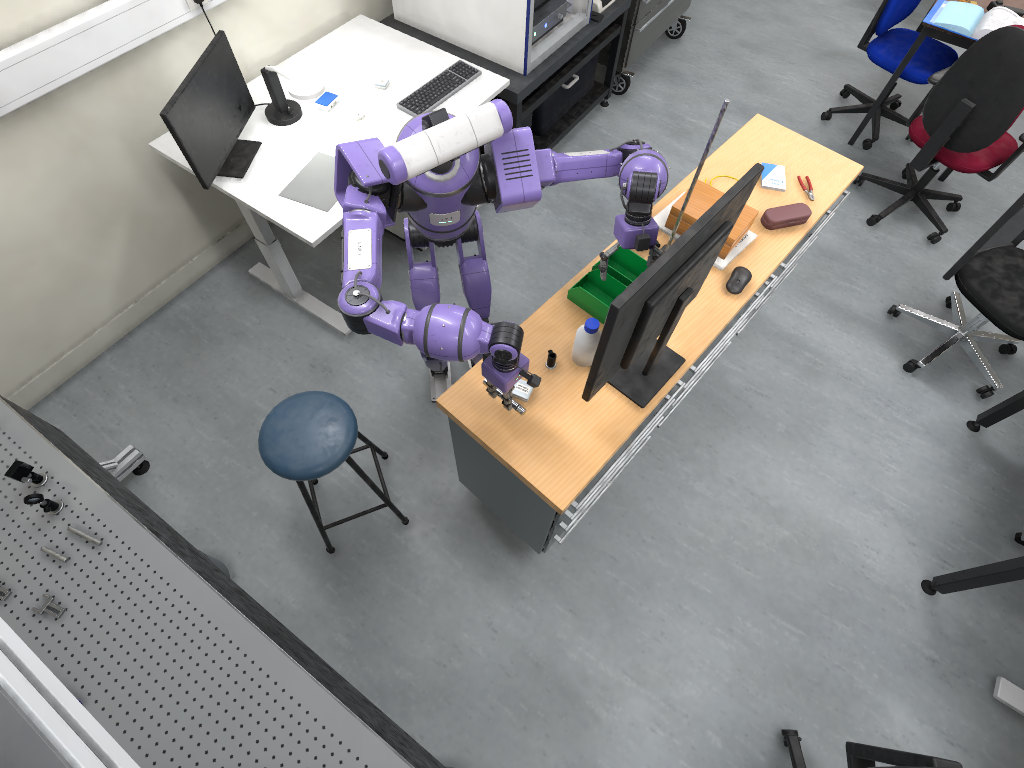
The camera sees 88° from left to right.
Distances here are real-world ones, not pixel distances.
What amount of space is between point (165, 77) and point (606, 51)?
253.7 centimetres

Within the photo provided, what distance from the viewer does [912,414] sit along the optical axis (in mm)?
2476

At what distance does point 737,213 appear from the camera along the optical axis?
126.5 centimetres

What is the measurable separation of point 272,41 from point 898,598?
3579 mm

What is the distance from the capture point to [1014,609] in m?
2.067

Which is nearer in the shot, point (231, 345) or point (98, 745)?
point (98, 745)

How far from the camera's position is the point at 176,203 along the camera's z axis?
2.442 metres

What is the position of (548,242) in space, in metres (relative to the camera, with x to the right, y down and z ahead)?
(0.203, -0.787, 2.936)

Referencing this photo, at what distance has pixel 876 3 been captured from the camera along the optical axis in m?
4.336

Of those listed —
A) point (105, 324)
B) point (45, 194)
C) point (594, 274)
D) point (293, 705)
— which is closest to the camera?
point (293, 705)

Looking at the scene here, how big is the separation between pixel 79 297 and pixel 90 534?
1.450 metres

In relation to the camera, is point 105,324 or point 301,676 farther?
point 105,324

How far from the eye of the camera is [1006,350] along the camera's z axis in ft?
8.609

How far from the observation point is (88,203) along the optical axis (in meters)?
2.134

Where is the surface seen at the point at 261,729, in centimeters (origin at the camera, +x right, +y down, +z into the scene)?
(-55.2, 76.2, 116.5)

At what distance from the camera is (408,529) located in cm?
214.6

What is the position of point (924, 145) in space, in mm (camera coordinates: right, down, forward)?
(2075, -1200, 2657)

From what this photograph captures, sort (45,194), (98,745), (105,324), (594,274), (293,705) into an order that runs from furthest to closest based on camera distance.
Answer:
(105,324) > (45,194) > (594,274) > (293,705) > (98,745)

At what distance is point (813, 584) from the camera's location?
2.090 metres

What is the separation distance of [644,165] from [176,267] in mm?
2387

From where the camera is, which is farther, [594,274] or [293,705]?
[594,274]

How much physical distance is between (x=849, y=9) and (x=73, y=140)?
211.68 inches

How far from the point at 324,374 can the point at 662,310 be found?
1.796 meters
